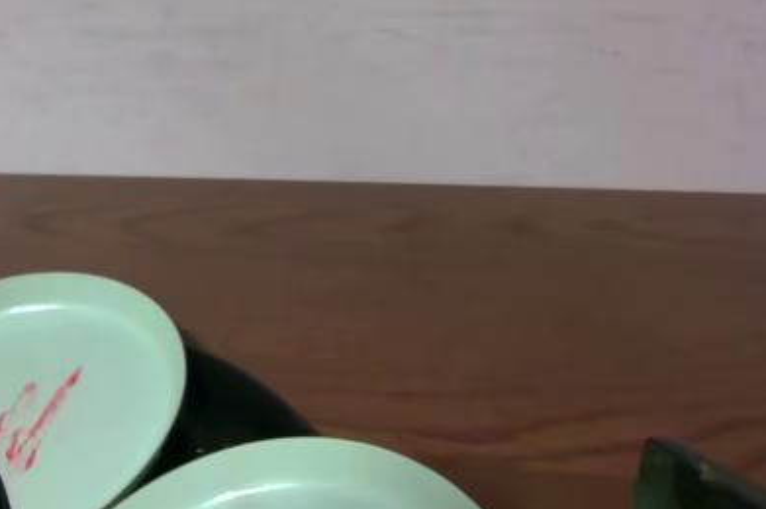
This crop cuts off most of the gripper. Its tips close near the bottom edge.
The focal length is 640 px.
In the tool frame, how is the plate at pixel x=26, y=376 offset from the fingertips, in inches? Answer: Go 5.9in left, 4.9in down and 8.5in forward.
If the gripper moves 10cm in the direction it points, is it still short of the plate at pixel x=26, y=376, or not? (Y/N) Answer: Y
